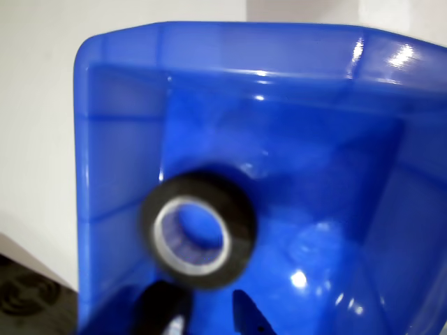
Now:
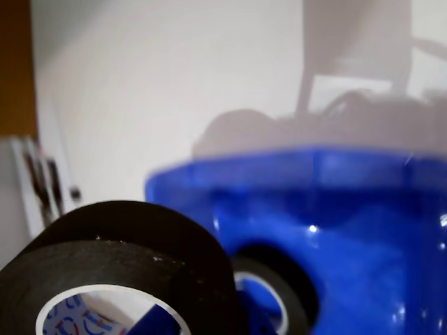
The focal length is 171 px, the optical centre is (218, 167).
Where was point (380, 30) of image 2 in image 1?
out of view
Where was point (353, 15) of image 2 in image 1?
out of view
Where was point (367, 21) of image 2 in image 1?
out of view
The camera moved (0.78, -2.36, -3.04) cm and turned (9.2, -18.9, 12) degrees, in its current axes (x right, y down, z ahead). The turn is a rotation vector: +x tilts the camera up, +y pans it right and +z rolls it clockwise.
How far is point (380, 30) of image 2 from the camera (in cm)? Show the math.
Match in image 1: out of view, so can't triangulate
Depth by eye ≈ 9.9 cm
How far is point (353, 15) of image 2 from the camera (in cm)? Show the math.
Match in image 1: out of view, so can't triangulate
Depth by eye ≈ 10.5 cm
